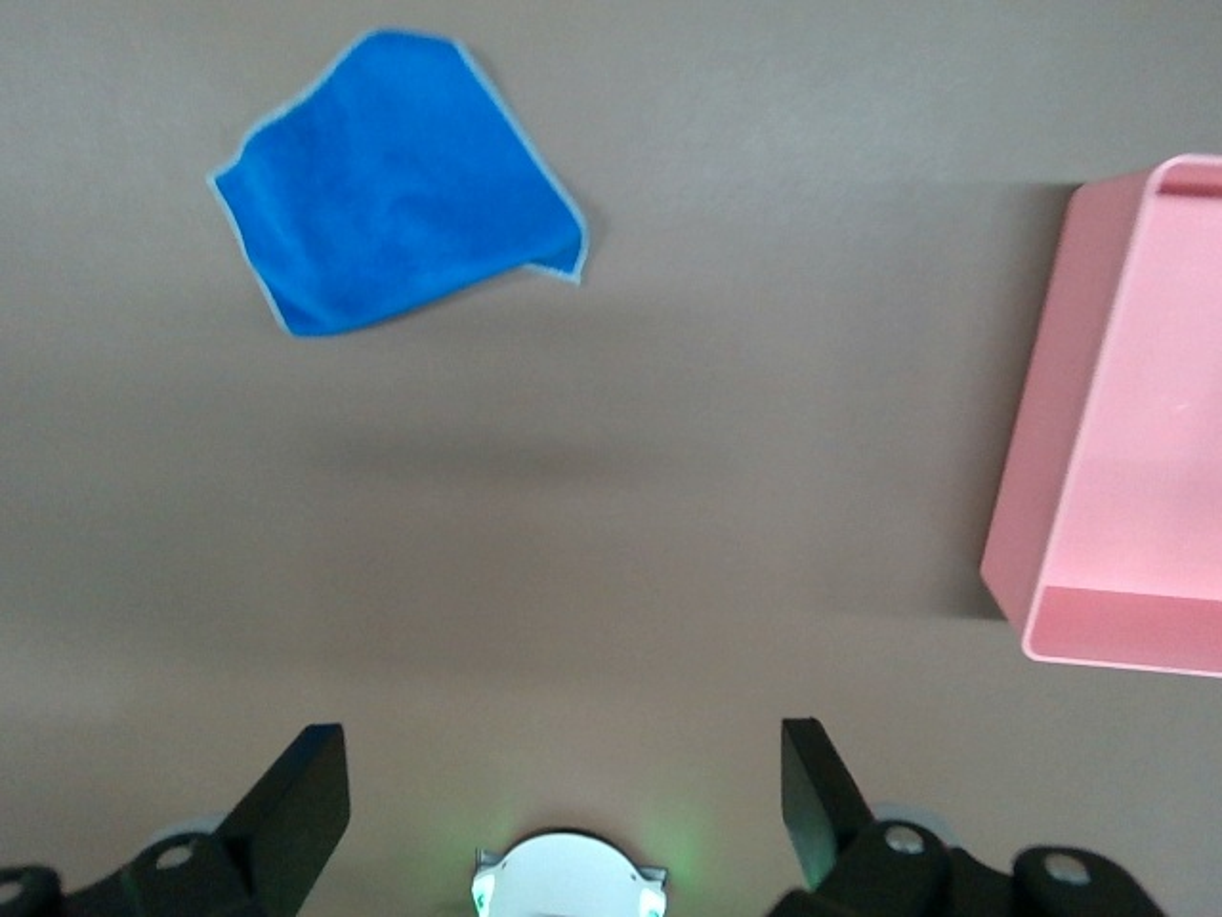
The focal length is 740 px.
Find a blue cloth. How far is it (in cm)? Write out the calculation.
Location: (392, 190)
Edges: (268, 298), (518, 126)
Span in the image = sqrt((518 - 268)**2 + (298 - 126)**2) = 303 px
Actual span ~ 22.6 cm
Depth = focal length * actual span / span in the image = 740 * 22.6 / 303 = 55.2 cm
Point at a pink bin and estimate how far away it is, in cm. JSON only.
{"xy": [1100, 564], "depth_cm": 57.8}
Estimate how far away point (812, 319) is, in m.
0.539
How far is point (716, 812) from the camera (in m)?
0.684
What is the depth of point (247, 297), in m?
0.564
